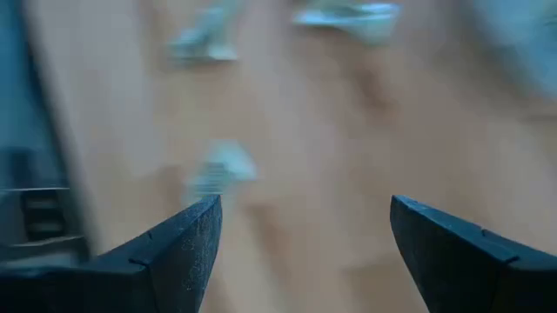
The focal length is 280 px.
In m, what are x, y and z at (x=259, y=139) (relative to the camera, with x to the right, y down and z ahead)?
(-0.018, -0.013, 0.207)

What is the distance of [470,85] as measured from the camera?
0.570 feet

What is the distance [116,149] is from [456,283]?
256 mm

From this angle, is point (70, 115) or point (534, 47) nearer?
point (534, 47)

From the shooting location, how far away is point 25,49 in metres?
0.28

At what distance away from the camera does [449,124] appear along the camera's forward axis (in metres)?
0.17

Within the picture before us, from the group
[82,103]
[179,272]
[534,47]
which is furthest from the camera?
[82,103]

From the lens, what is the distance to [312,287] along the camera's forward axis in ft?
0.62

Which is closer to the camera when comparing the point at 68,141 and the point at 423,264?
the point at 423,264

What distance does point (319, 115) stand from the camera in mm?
197

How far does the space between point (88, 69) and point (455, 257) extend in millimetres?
309

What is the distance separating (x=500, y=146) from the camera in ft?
0.55

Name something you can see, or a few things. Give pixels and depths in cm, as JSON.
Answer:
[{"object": "blurred packet", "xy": [221, 169], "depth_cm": 20.8}]

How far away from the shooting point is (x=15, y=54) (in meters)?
0.28

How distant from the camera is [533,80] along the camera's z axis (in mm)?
165

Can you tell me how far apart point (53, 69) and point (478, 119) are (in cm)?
35.9

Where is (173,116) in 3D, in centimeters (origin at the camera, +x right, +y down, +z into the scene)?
(-8.9, -3.3, 22.8)

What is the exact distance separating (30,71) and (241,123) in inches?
9.07
